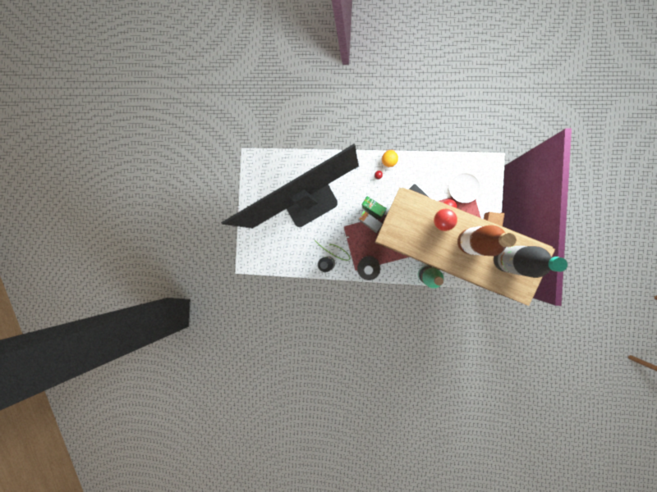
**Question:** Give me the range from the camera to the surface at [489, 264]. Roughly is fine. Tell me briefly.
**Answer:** The depth is 1.1 m.

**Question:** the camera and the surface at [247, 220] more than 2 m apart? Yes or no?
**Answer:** No

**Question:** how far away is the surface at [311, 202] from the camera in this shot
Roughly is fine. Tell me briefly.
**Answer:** About 1.5 m.

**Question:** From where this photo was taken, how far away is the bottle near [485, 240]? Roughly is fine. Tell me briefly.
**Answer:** It's about 0.9 m away.

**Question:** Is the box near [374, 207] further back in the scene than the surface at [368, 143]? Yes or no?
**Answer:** No

